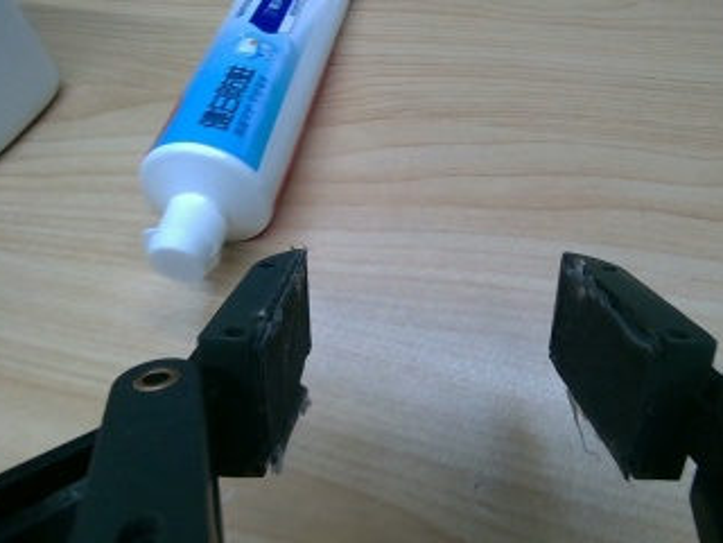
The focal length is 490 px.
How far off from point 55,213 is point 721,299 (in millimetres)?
212

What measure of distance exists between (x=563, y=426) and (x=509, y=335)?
0.03 meters

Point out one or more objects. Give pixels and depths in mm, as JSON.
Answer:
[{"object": "toothpaste tube", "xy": [242, 107], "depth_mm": 143}]

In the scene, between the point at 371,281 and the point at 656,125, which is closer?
the point at 371,281

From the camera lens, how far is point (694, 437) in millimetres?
66

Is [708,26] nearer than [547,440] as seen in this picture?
No

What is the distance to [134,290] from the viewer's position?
0.15m

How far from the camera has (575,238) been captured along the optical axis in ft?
0.48

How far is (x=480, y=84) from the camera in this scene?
0.19 meters

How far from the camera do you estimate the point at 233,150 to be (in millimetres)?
133

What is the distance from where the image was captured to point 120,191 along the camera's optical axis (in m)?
0.18

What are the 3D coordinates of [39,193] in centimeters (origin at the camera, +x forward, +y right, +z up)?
(18.0, -11.4, 2.8)

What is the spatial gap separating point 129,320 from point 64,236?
0.04 meters

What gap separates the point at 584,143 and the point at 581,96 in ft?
0.09

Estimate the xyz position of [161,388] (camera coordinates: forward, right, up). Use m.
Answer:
(0.066, -0.026, -0.015)

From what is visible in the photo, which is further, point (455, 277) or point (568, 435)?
point (455, 277)

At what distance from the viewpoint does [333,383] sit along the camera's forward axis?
13.0 centimetres

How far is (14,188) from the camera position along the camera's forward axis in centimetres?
18.3
